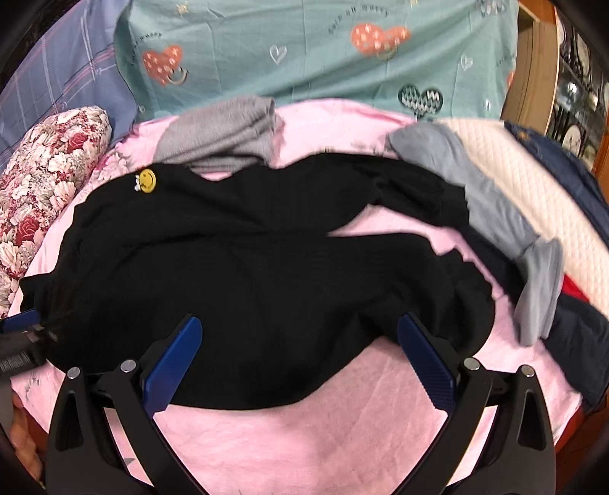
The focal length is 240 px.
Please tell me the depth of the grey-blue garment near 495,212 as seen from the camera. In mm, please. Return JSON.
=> {"value_mm": 306}
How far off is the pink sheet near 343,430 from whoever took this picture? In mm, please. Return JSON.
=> {"value_mm": 147}
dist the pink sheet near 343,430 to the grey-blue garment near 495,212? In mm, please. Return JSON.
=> {"value_mm": 401}
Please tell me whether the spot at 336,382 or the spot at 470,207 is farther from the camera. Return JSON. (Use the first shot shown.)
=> {"value": "spot at 470,207"}
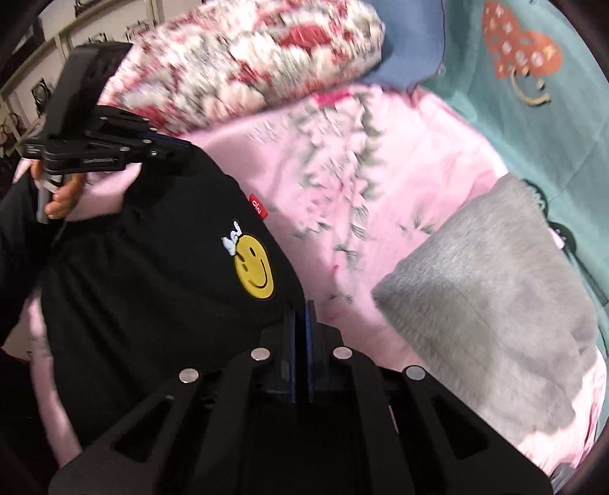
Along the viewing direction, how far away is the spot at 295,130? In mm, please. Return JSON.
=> {"value_mm": 294}
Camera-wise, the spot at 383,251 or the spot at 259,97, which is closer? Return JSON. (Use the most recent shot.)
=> {"value": "spot at 383,251"}
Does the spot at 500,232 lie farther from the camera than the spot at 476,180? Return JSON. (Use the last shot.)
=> {"value": false}
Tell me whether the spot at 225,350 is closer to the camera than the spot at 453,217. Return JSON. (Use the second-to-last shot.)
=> {"value": true}
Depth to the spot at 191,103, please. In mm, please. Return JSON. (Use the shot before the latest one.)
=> {"value_mm": 548}
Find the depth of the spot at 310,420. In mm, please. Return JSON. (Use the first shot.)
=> {"value_mm": 155}
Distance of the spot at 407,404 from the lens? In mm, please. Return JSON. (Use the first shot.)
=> {"value_mm": 159}
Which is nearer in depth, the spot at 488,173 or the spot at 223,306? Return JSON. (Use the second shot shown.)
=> {"value": "spot at 223,306"}
